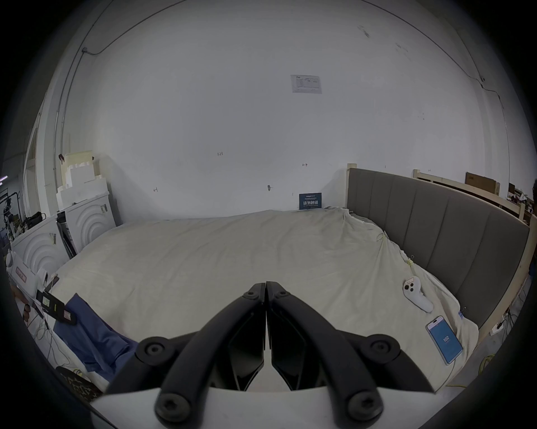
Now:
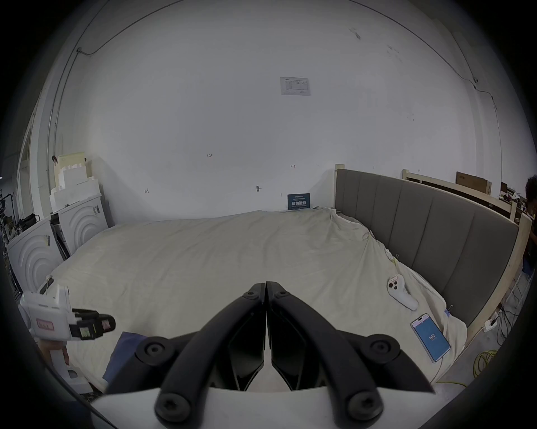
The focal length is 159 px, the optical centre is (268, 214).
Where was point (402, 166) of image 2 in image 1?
[412, 166]
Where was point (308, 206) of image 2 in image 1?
[320, 206]
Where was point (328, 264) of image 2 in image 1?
[343, 265]
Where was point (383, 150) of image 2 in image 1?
[394, 149]
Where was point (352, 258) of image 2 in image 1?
[368, 259]
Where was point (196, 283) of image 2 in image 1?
[207, 285]
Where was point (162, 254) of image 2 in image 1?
[171, 254]
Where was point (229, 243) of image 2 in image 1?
[241, 243]
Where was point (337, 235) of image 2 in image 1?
[351, 235]
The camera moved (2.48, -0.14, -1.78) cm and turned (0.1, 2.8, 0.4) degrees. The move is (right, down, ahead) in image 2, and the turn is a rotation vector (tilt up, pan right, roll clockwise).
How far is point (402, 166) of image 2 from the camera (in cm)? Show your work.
In image 1: (412, 166)
Lens distortion: too large to triangulate
Estimated depth ≈ 116.2 cm
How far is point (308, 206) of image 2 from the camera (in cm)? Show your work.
In image 1: (320, 206)
Lens distortion: small
Corrected for the turn = (320, 206) rotated by (-0.1, -2.8, -0.4) degrees = (311, 206)
Parallax in x = 311 - 308 = 3 px, too small to triangulate
Estimated depth ≈ 124.5 cm
